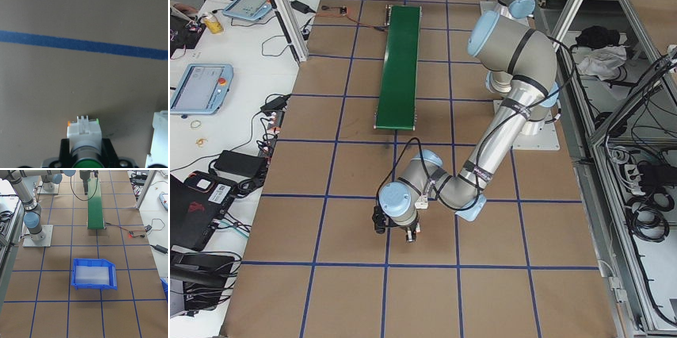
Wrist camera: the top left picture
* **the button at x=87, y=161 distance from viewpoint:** 0.12 m.
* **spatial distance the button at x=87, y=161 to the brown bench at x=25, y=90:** 0.09 m.
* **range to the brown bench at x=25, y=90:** 0.17 m.
